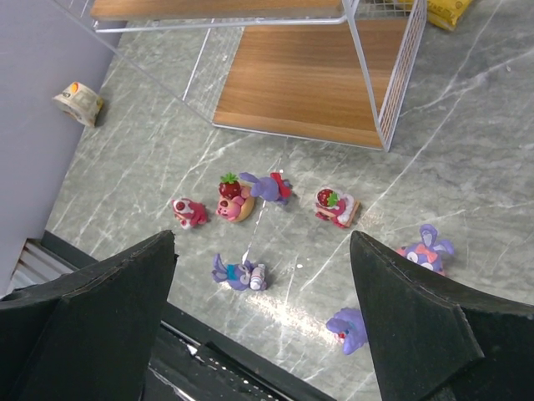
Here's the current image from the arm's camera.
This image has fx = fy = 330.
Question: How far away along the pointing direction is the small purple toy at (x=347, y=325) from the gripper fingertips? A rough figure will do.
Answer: around 4 centimetres

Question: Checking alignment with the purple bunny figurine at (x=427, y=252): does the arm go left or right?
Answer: right

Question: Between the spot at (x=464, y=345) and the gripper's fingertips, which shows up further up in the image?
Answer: the gripper's fingertips

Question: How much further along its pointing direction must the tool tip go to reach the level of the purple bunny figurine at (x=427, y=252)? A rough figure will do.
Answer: around 9 centimetres

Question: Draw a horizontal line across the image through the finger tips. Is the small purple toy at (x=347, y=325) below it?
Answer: yes

